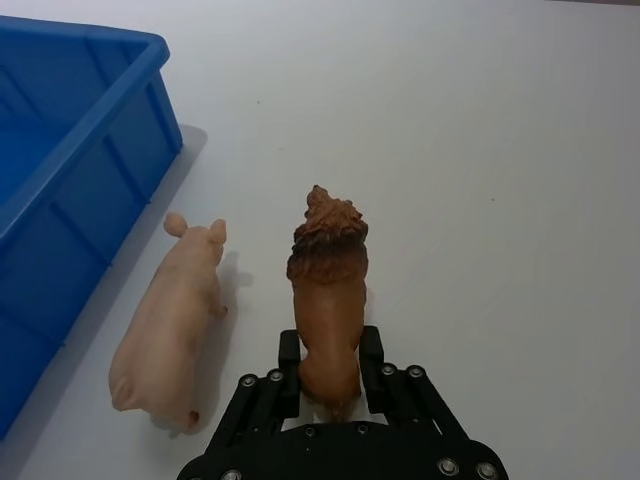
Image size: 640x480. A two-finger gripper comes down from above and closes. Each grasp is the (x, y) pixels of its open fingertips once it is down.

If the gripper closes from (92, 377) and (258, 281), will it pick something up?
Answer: Yes

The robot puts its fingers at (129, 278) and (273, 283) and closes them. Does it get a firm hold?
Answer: Yes

